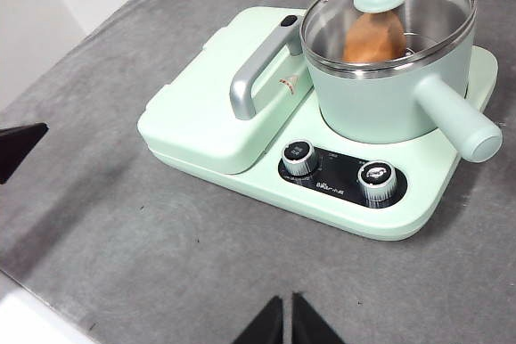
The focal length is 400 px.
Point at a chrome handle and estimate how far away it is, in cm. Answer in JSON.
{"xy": [261, 67], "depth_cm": 41.3}
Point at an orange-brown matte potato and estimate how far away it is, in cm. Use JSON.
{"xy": [373, 40], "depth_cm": 36.4}
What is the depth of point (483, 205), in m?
0.392
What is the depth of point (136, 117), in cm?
64.5
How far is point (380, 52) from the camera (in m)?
0.359
